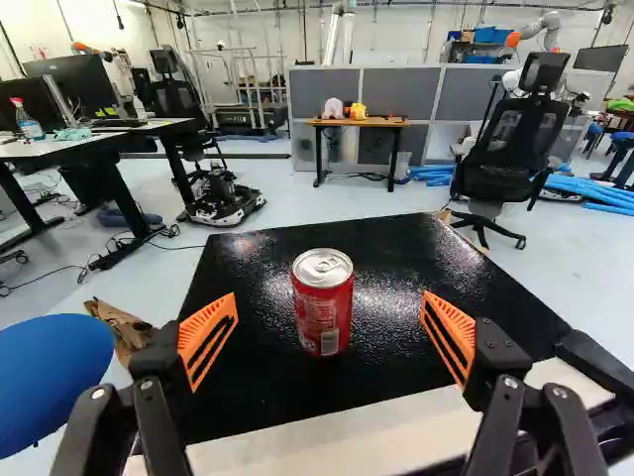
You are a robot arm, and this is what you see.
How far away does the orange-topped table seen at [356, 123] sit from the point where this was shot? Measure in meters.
Approx. 2.314 m.
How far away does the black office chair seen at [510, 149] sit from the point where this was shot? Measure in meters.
Approx. 1.423 m.
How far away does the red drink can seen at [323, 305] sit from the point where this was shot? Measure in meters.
Approx. 0.201 m.
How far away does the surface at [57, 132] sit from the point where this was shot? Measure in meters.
Approx. 1.371 m.
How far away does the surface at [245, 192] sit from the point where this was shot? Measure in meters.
Approx. 2.334 m.
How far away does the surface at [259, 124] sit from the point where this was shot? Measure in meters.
Approx. 5.034 m.
